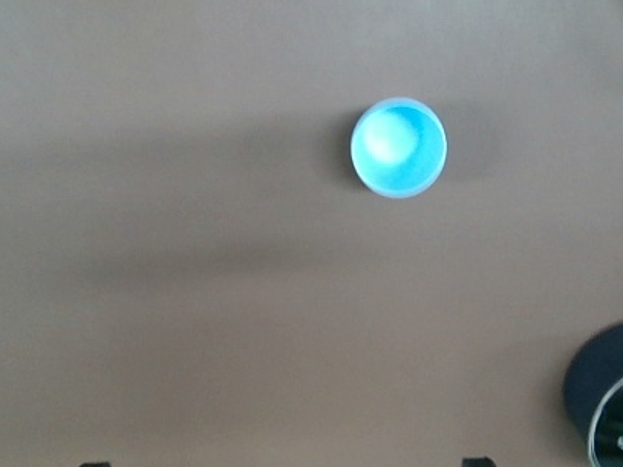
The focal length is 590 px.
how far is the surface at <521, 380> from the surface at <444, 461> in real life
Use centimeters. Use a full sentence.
A string stretched from the surface at <444, 461> to the surface at <521, 380> would measure 12.8cm.
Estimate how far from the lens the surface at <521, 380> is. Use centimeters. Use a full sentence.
From where the picture was taken, the surface at <521, 380> is about 61.7cm away.
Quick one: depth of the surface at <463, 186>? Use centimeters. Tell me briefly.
The camera is separated from the surface at <463, 186> by 56.5cm.
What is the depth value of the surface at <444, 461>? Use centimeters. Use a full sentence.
Along the camera's viewing axis, the surface at <444, 461> is 65.0cm out.
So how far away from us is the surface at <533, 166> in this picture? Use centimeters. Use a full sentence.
Judging by eye, the surface at <533, 166> is 55.5cm from the camera.
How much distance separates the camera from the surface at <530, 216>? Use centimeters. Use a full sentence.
The photo places the surface at <530, 216> at a depth of 56.9cm.
